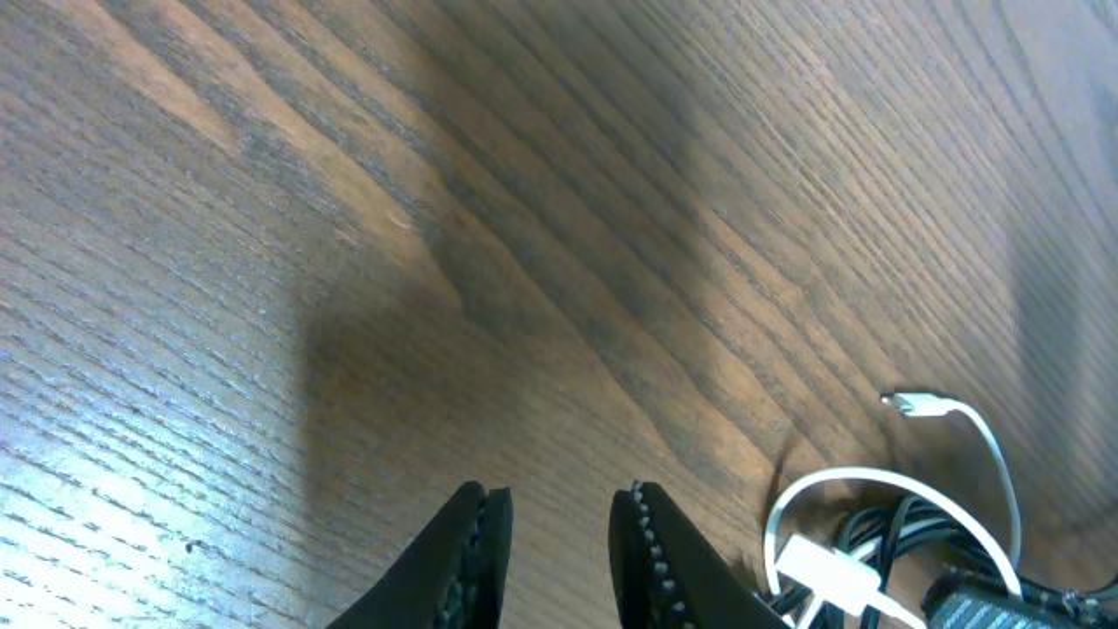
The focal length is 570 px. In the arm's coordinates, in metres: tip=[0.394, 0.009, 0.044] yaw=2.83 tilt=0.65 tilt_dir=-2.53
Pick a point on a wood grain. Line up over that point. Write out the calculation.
Wood grain: at (549, 247)
Going straight down, the gripper lands at: (470, 455)
Offset right in the image ≈ 0.021 m
Offset up in the image ≈ 0.055 m
Image right, in the arm's axes = (cos(yaw), sin(yaw)) = (cos(2.83), sin(2.83)) = (-0.952, 0.307)
Image up, in the arm's axes = (-sin(yaw), cos(yaw)) = (-0.307, -0.952)
Move = offset right × image right + offset up × image up = 0.021 × (-0.952, 0.307) + 0.055 × (-0.307, -0.952) = (-0.037, -0.046) m
New position = tip + move = (0.394, 0.009) + (-0.037, -0.046) = (0.357, -0.037) m
Length of the move = √((-0.037)² + (-0.046)²) = 0.059 m
Lined up before the move (within 0.02 m)? 0.059 ≥ 0.02, so no
